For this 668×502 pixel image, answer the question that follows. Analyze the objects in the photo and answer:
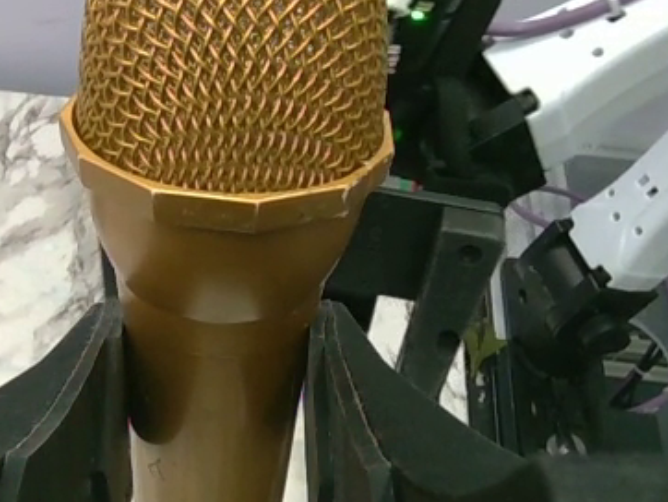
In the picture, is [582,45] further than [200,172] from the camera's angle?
Yes

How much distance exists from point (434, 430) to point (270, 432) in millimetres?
57

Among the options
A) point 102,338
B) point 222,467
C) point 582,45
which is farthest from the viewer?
point 582,45

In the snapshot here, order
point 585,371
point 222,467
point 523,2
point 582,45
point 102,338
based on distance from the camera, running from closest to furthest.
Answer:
point 102,338
point 222,467
point 582,45
point 585,371
point 523,2

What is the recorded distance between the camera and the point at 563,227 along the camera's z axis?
1.791ft

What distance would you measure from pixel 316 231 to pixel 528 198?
0.694m

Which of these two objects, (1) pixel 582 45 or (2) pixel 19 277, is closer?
(1) pixel 582 45

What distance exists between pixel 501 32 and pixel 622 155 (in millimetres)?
526

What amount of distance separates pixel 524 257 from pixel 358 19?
0.498 metres

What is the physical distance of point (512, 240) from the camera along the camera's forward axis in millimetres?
730

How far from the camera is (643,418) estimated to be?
626 mm

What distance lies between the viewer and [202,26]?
9.0 centimetres

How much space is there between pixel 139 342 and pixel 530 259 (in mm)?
485

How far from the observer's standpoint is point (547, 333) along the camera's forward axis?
1.923ft

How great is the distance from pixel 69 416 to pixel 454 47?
26.0cm

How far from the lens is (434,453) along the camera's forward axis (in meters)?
0.077

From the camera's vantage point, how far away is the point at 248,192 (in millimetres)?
96

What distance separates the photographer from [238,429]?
0.130 metres

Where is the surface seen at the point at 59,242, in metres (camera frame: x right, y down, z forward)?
(-0.262, -0.008, 0.670)

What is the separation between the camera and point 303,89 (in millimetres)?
94

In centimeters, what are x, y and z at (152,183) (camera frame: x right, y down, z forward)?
(-2.4, -0.9, 9.5)

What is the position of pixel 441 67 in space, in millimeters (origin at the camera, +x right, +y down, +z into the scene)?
(46, -79, 314)

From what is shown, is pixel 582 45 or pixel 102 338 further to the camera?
pixel 582 45
